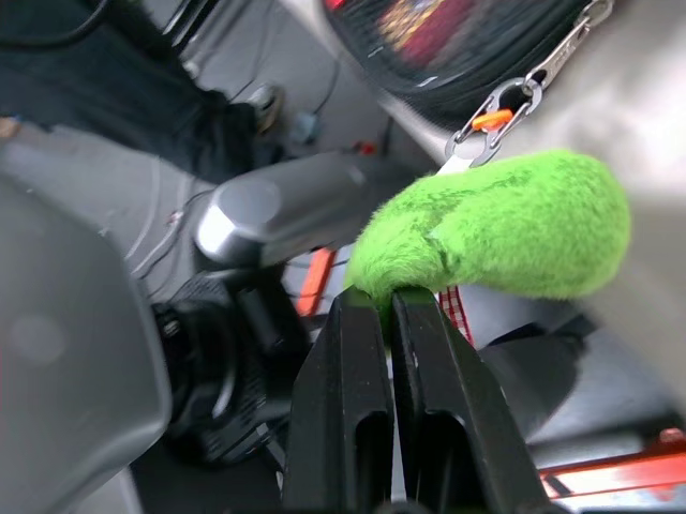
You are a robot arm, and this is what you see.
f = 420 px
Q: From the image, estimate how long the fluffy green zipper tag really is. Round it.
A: ~0.05m
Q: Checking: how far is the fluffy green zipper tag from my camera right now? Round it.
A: ~0.08m
